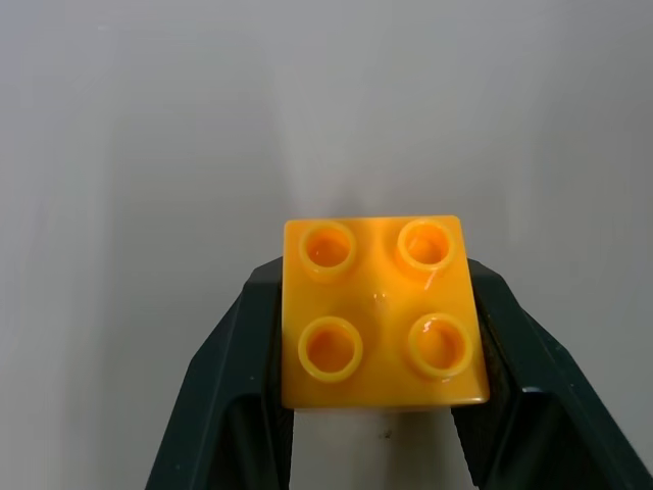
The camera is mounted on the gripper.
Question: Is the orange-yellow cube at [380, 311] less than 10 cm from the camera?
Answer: yes

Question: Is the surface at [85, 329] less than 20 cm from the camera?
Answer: yes

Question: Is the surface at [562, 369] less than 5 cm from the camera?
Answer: no

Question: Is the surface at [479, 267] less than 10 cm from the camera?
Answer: yes

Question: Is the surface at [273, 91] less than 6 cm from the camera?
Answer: no

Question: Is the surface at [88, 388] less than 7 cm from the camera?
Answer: no

